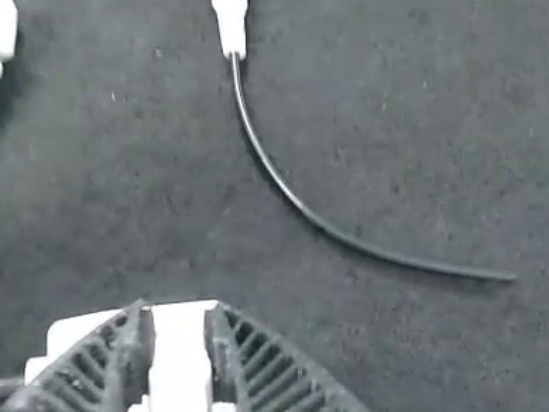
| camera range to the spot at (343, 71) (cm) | 23 |
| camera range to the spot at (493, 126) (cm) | 23 |
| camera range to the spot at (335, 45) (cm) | 23 |
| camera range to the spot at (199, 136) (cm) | 21 |
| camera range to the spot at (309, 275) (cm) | 20 |
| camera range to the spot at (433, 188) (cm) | 21 |
